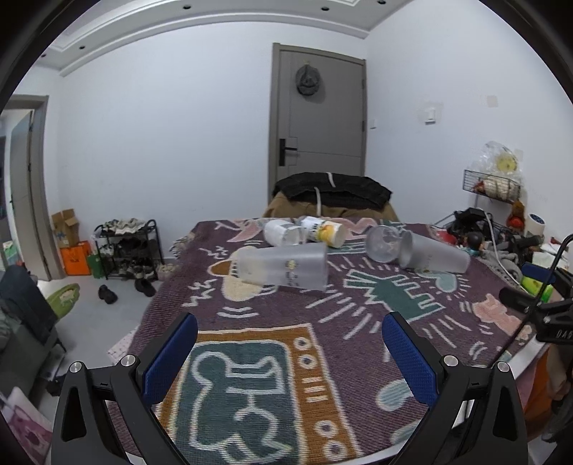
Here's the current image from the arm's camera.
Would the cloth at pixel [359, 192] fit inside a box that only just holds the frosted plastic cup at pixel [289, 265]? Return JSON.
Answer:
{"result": "no"}
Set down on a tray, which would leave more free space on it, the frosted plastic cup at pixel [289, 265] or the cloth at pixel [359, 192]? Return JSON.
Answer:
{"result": "the frosted plastic cup"}
